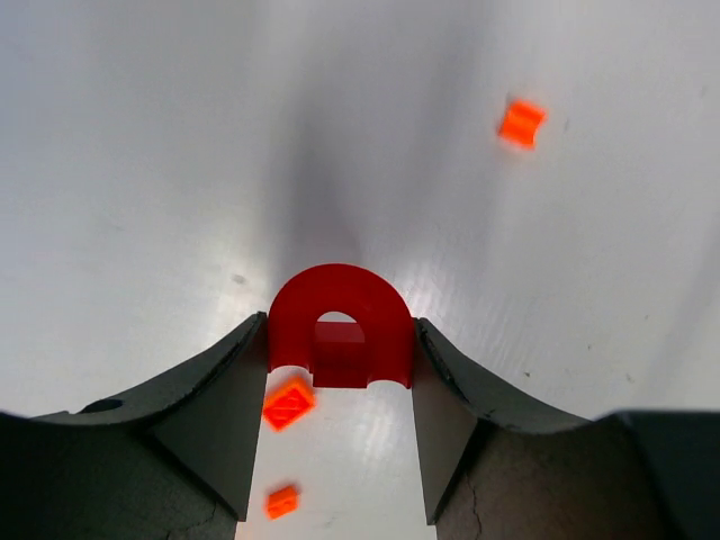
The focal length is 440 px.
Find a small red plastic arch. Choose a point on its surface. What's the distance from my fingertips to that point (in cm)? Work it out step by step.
Where the fingertips would meet: pixel (340, 325), depth ≈ 14.9 cm
Small red plastic arch: pixel (333, 351), depth ≈ 14.0 cm
Forward = object depth - fingertip depth = 14.0 - 14.9 = -0.9 cm
Right of the fingertips ≈ -0.2 cm
Down from the fingertips ≈ 0.7 cm
Straight-line distance = √(forward² + right² + down²) = √((-0.9)² + (-0.2)² + 0.7²) = 1.2 cm
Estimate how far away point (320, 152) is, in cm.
20.0
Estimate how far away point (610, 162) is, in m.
0.212
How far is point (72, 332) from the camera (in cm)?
20.8
